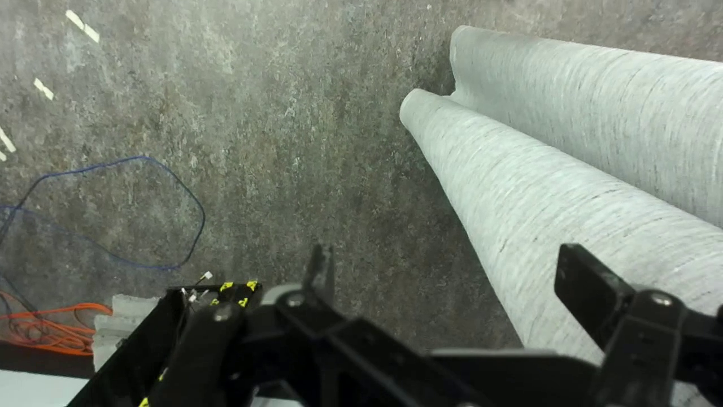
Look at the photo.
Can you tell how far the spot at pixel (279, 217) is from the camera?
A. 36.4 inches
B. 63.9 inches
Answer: B
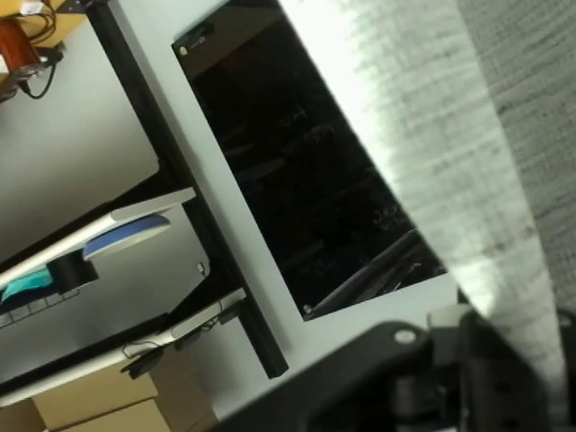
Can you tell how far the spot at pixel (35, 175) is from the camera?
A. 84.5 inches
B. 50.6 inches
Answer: A
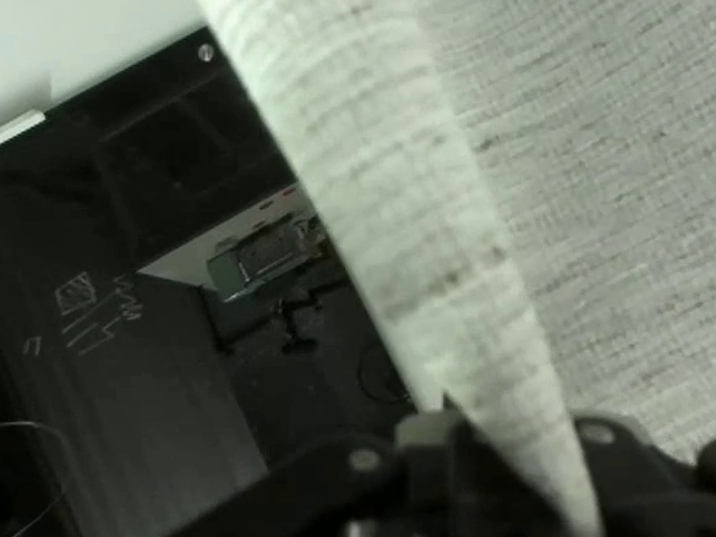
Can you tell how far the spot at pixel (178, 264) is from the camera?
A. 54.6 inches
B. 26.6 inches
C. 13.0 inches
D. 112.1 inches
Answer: A
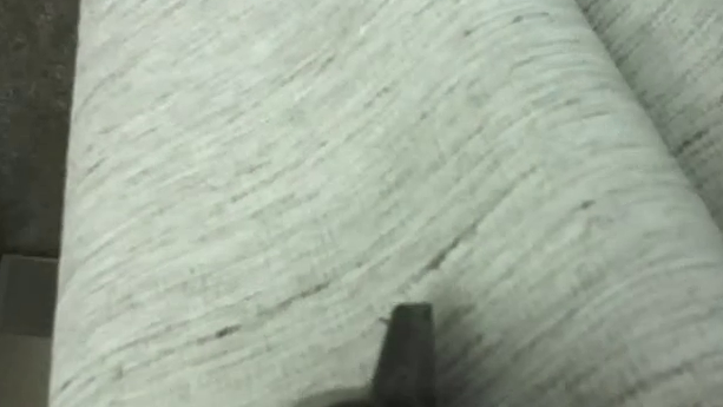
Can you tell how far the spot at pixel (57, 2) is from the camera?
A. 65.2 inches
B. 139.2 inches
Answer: A
